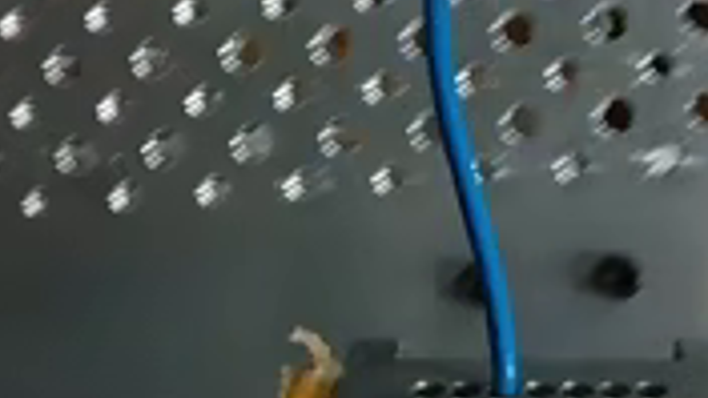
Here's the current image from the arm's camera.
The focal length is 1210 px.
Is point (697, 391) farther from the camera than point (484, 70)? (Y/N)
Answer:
N
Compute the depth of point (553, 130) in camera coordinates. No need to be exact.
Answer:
10 inches
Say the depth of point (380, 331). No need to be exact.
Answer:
11 inches
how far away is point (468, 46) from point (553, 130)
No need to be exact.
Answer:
1 inch
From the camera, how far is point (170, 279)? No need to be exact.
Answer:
11 inches
